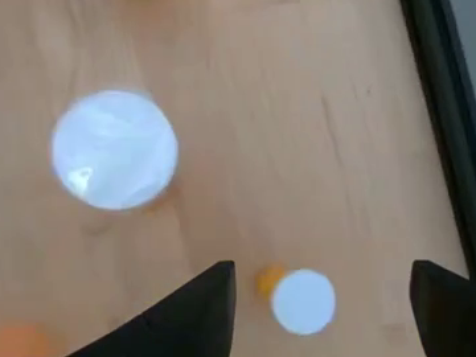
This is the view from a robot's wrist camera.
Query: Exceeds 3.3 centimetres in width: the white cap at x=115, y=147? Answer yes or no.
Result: yes
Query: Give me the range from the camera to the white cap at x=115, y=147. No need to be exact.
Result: 16 centimetres
